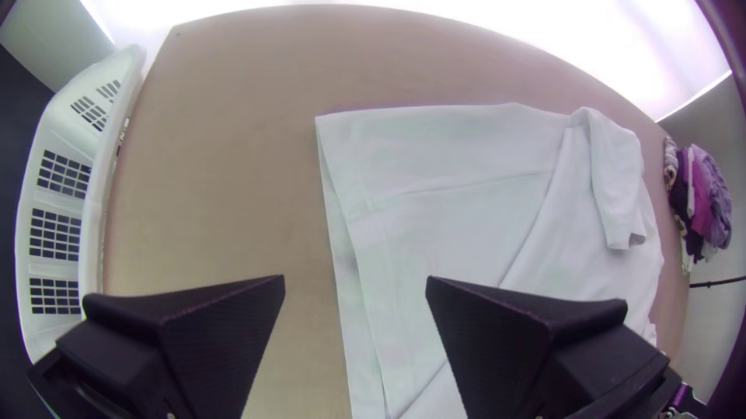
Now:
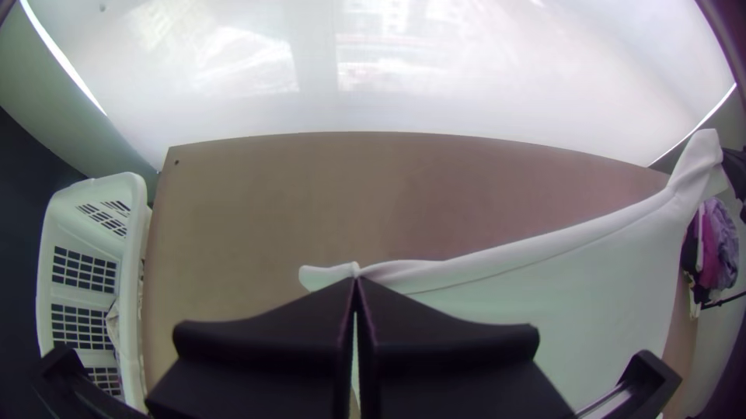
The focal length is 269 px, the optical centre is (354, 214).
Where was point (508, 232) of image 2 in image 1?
[484, 87]
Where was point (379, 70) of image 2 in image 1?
out of view
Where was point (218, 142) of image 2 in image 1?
[220, 16]
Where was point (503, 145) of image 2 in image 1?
[478, 30]
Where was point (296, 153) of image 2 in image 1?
[288, 16]
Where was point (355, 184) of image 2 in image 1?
[338, 34]
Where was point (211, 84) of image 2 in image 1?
out of view
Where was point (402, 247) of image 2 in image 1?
[379, 79]
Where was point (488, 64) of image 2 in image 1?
out of view
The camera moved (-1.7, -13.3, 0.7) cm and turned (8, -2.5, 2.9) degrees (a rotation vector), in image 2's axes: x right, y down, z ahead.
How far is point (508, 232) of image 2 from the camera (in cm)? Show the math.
Same point in image 1: (484, 87)
Lens distortion: too large to triangulate
Estimated depth ≈ 25.5 cm
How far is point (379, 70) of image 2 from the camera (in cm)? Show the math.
Same point in image 1: out of view, so can't triangulate
Estimated depth ≈ 45.9 cm
